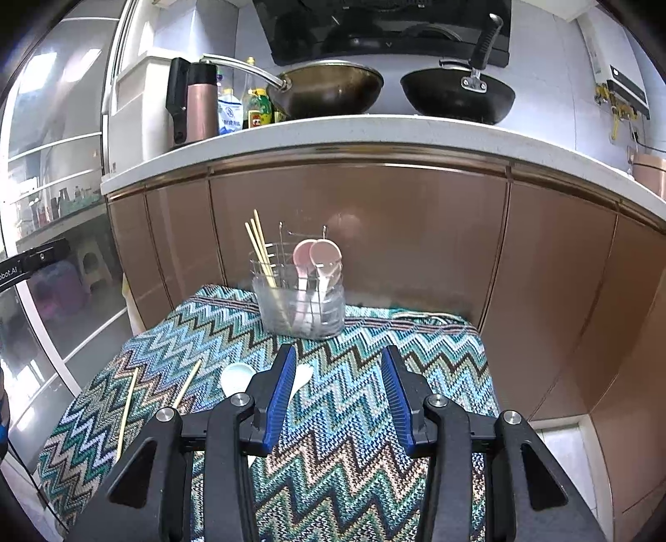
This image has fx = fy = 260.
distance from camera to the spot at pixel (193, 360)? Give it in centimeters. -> The spot at pixel (193, 360) is at a depth of 34.8 cm.
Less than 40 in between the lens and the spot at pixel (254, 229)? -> yes
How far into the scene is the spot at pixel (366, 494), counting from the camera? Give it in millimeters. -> From the lens, the spot at pixel (366, 494) is about 183 mm away.
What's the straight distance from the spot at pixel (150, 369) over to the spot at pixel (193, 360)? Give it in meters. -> The actual distance between the spot at pixel (150, 369) and the spot at pixel (193, 360) is close to 0.082 m.
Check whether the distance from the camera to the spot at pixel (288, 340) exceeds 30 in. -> no
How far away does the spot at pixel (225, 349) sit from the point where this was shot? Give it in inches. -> The estimated depth of the spot at pixel (225, 349) from the camera is 14.7 in.
